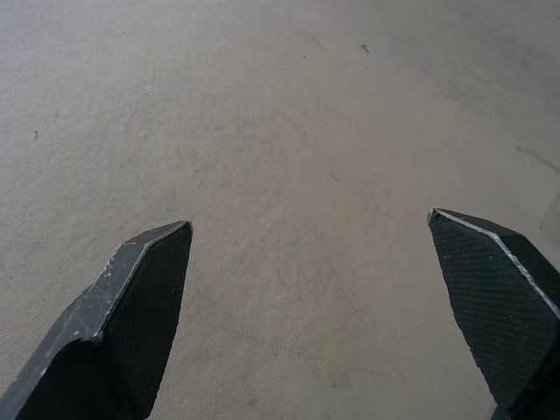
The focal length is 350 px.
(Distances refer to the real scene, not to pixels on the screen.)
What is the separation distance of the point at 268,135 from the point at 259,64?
0.181ft

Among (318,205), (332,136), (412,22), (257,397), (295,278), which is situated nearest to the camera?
(257,397)

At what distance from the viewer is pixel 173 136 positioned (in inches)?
6.32

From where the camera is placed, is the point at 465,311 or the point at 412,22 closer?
the point at 465,311

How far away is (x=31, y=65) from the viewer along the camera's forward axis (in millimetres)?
164

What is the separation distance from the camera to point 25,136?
143 mm

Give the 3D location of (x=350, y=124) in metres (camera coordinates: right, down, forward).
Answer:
(0.039, -0.048, 0.192)

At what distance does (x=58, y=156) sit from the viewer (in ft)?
0.47

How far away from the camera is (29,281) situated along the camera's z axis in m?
0.11

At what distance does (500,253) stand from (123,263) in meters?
0.08

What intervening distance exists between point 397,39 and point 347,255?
0.604 feet

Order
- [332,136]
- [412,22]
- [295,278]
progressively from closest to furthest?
1. [295,278]
2. [332,136]
3. [412,22]

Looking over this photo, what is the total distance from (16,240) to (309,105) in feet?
0.49

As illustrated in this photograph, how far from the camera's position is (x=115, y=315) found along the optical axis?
0.06 m

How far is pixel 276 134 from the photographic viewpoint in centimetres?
17.6

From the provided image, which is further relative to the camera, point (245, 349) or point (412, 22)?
point (412, 22)

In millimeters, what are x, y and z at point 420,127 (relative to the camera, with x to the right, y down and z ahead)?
(83, -49, 204)

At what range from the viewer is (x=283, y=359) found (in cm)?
11.9

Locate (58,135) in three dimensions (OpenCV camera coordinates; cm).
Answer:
(-9.5, -3.2, 14.7)

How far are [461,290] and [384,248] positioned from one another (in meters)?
0.07

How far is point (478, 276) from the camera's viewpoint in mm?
77

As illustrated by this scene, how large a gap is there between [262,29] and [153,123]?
0.352 feet

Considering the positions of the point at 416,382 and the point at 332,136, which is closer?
the point at 416,382
